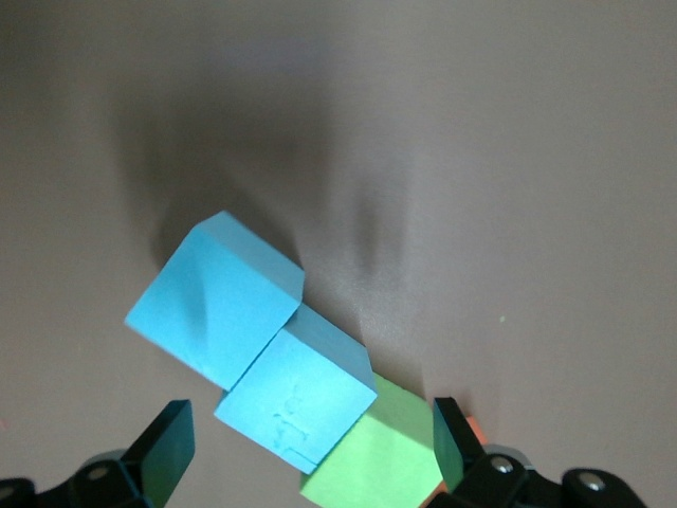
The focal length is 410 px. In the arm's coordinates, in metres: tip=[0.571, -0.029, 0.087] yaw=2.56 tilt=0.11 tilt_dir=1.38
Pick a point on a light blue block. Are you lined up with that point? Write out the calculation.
Light blue block: at (226, 291)
Where the gripper would land: (314, 361)
Gap right in the image ≈ -0.039 m
Gap up in the image ≈ 0.038 m
Image right, in the arm's axes = (cos(yaw), sin(yaw)) = (cos(2.56), sin(2.56)) = (-0.836, 0.549)
Image up, in the arm's axes = (-sin(yaw), cos(yaw)) = (-0.549, -0.836)
Move = gap right · image right + gap up · image up = -0.039 · (-0.836, 0.549) + 0.038 · (-0.549, -0.836) = (0.012, -0.053) m
Goal = tip + move = (0.571, -0.029) + (0.012, -0.053) = (0.583, -0.082) m
Length of the move = √(0.012² + (-0.053)²) = 0.054 m
Lined up (within 0.02 m)? 0.054 ≥ 0.02, so no
